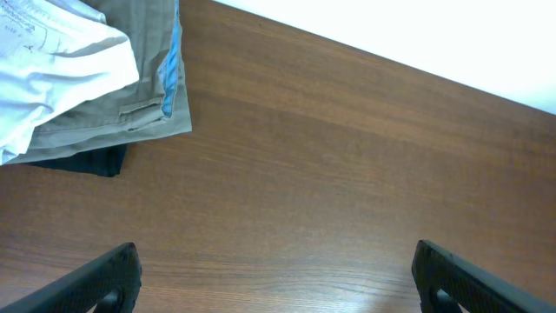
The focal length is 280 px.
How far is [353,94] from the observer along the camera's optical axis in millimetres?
501

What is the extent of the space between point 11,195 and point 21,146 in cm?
8.1

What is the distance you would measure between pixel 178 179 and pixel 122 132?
94mm

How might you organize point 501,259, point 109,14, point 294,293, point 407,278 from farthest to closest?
1. point 501,259
2. point 407,278
3. point 294,293
4. point 109,14

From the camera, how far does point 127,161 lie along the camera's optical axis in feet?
1.253

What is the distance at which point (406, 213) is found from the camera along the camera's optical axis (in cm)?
50.1

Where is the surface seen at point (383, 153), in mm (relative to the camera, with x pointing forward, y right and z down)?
(503, 186, -7)

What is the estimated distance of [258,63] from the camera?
45.6cm

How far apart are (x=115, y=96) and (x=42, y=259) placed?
0.714ft

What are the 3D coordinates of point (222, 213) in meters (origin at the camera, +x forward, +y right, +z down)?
(0.410, -0.082, 0.081)

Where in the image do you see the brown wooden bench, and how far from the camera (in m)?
[348,174], 0.478 m

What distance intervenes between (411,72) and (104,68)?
1.683 ft

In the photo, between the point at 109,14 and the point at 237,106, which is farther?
the point at 237,106

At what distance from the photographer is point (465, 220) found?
21.14 inches

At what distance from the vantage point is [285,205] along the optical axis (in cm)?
43.9

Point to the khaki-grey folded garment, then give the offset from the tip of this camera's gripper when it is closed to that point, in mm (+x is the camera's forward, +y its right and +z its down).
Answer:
(130, 117), offset (246, -179, -82)

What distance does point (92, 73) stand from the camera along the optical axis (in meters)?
0.319

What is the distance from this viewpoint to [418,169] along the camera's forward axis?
521mm
